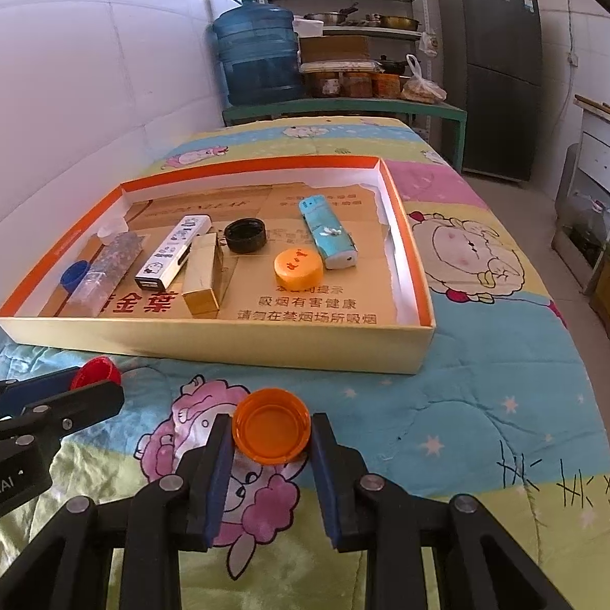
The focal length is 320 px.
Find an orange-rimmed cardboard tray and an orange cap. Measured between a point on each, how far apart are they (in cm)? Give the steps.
Orange-rimmed cardboard tray: pixel (314, 333), depth ≈ 13.0 cm
Orange cap: pixel (271, 421), depth ≈ 12.1 cm
Offset in the image plane ≈ 3.9 cm
Depth offset = 13.0 - 12.1 = 0.9 cm
Straight-line distance = sqrt(offset in the image plane^2 + depth offset^2) = sqrt(3.9^2 + 0.9^2) = 4.0 cm
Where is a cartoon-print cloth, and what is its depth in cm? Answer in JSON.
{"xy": [496, 419], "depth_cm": 11.9}
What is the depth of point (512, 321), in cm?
15.3
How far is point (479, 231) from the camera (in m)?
0.216
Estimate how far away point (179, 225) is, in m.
0.235
